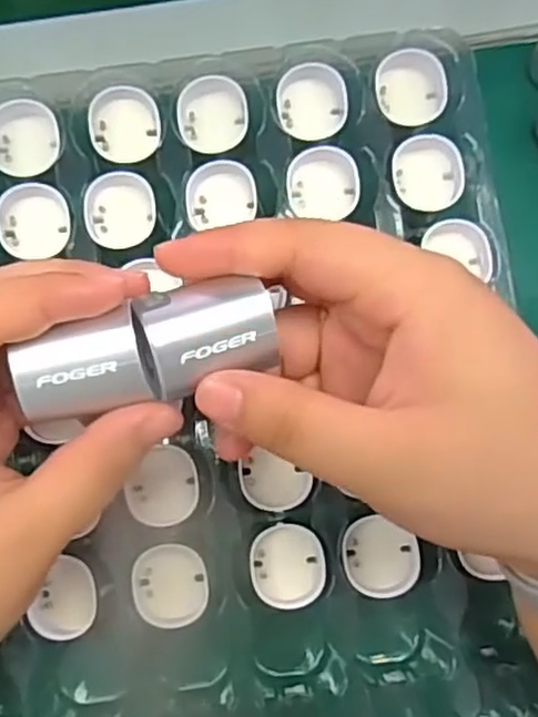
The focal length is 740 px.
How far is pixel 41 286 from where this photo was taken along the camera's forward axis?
7.44 inches

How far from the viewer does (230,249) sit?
0.206 m

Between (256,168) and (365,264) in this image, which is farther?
(256,168)

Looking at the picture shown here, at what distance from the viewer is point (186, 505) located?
0.276 m

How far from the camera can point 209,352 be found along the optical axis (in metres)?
0.202

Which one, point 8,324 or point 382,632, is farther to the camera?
point 382,632

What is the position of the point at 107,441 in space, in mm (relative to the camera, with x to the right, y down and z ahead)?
(-45, 23, 200)

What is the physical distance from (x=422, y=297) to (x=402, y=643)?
175 mm

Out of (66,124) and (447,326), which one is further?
(66,124)

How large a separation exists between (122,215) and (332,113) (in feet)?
0.313

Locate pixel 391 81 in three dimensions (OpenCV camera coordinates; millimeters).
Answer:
(49, -113, 314)

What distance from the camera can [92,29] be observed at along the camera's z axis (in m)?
0.359

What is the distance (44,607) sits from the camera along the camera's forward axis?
276 mm

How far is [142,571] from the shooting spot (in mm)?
279

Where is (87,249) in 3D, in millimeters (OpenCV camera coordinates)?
(-71, -42, 287)

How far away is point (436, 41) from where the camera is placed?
1.008ft

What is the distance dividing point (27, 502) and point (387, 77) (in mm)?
226

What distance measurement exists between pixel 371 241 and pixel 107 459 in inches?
3.63

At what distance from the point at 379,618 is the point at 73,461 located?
0.172 m

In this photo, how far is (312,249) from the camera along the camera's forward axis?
0.201m

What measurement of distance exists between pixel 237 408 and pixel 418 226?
0.464 feet
